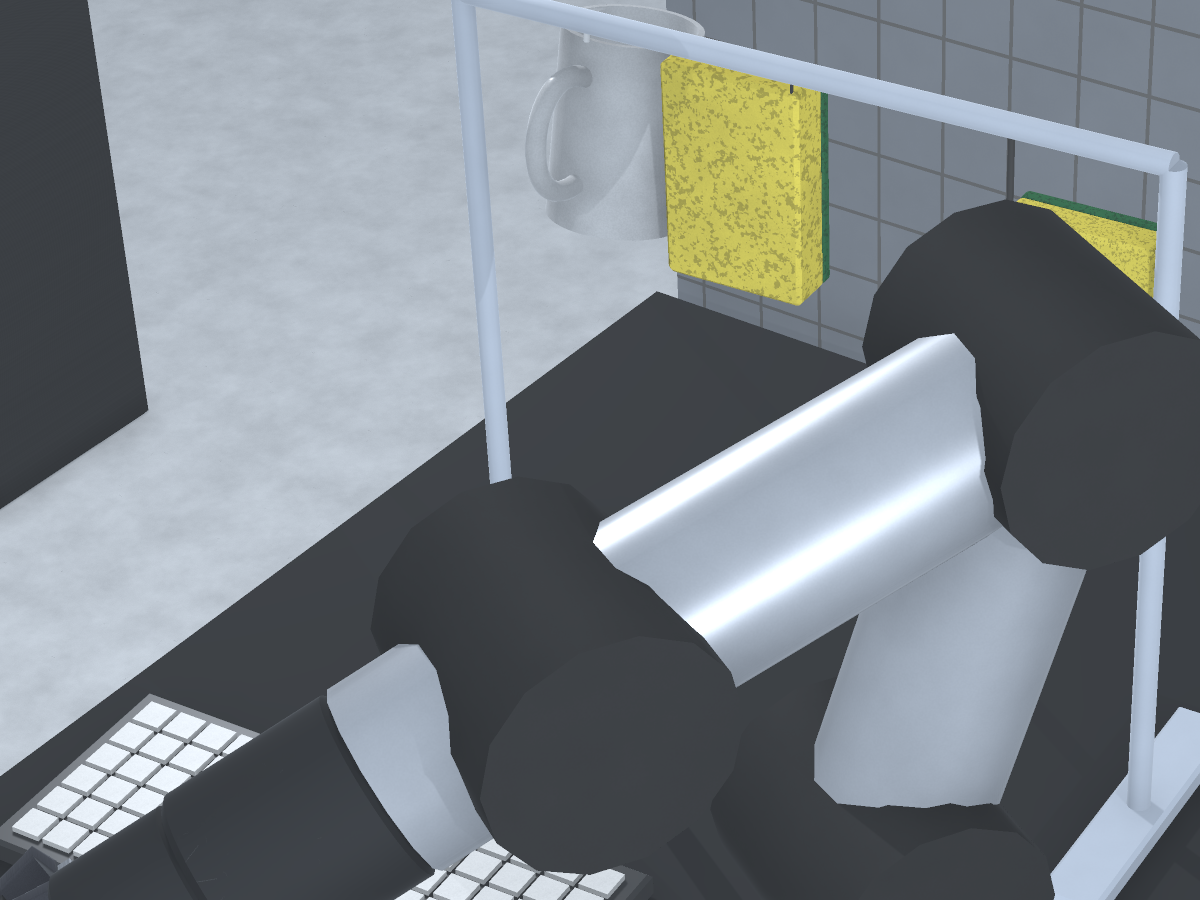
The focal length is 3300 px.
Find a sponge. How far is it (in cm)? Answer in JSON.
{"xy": [745, 180], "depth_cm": 152.5}
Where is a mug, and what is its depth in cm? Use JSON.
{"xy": [604, 132], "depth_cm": 155.0}
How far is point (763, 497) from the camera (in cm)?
113.9
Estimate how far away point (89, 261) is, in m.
3.418
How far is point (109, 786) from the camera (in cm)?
162.8
